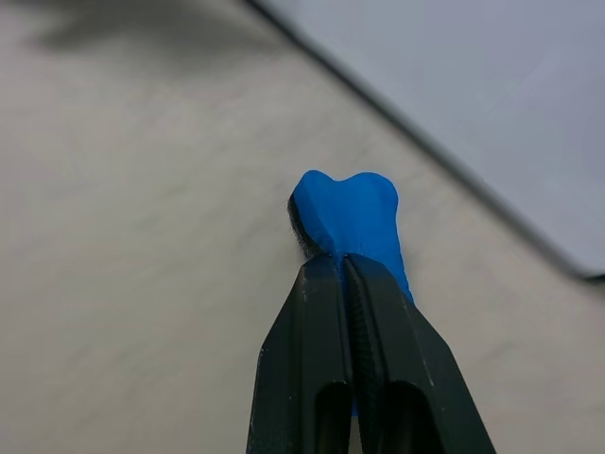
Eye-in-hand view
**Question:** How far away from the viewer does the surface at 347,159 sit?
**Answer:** 160 millimetres

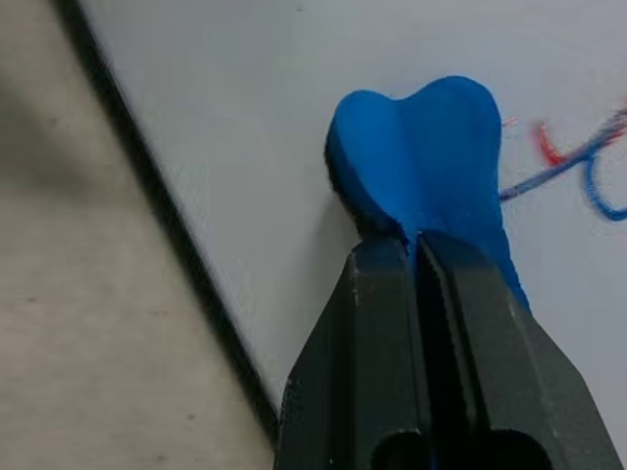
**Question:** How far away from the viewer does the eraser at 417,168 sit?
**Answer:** 113 millimetres

